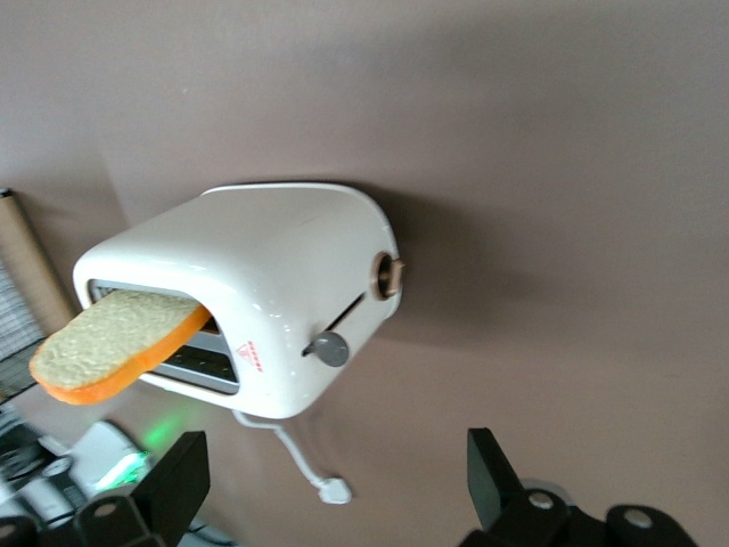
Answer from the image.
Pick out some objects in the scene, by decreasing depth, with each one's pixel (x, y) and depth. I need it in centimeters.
1. bread slice: [124, 335]; 28.9 cm
2. white toaster: [294, 279]; 27.6 cm

